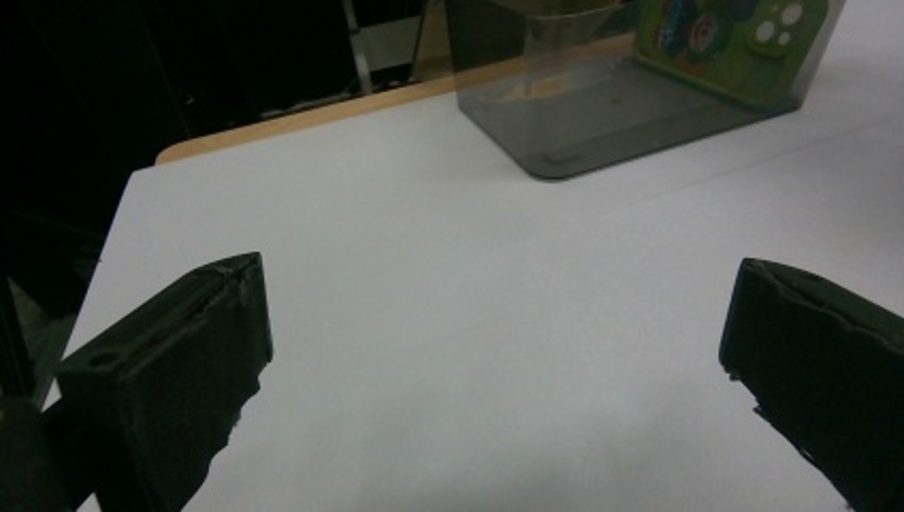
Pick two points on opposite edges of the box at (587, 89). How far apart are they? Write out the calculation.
True span ≈ 25.3 cm
Opposite edges: (457, 89), (806, 89)
Span in pixels = 806 - 457 = 349 px
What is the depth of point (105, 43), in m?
1.109
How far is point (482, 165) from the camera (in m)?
0.326
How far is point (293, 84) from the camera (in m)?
1.631
